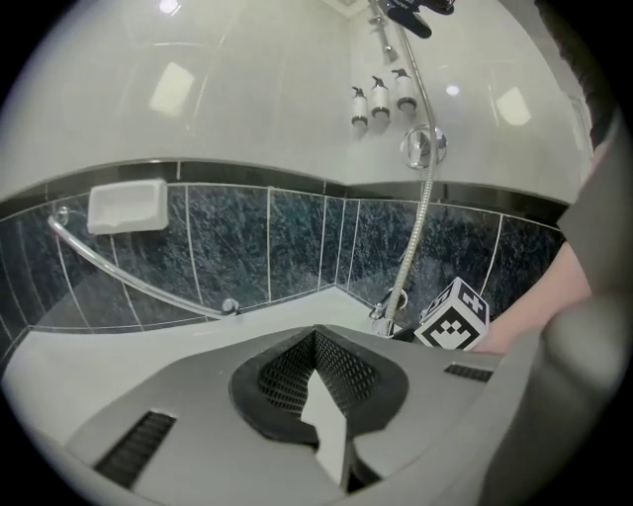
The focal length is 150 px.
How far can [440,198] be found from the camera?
328 millimetres

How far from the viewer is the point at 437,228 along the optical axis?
1.146ft

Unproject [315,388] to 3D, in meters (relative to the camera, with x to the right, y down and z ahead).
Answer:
(0.004, 0.380, 0.324)

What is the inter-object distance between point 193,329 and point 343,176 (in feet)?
2.60

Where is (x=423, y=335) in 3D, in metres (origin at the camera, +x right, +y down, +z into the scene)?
(0.135, 0.104, 0.145)

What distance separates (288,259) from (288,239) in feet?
0.24

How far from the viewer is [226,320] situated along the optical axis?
44.2cm

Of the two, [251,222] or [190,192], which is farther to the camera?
[251,222]

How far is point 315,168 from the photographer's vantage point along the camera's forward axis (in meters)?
0.50

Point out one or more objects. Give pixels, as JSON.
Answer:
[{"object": "wall rail", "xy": [387, 42]}]

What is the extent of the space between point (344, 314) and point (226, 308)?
1.451ft

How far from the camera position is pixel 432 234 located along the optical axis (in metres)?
0.36

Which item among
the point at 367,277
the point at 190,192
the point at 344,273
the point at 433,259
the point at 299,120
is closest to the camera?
the point at 190,192

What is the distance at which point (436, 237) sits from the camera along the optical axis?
354 mm

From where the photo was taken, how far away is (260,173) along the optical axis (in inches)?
15.75

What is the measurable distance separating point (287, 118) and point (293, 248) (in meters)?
0.45

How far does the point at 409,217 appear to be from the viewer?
0.41 m

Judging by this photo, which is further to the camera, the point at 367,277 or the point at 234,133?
the point at 367,277
